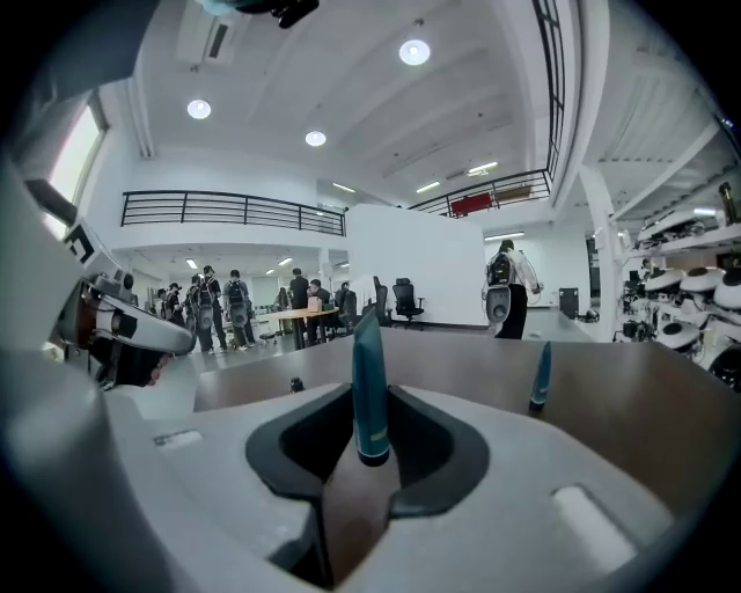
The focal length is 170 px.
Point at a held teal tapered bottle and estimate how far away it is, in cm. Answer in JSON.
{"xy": [368, 383], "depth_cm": 9.5}
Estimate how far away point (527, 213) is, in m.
3.235
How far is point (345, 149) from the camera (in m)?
5.022
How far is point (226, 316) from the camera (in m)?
2.758
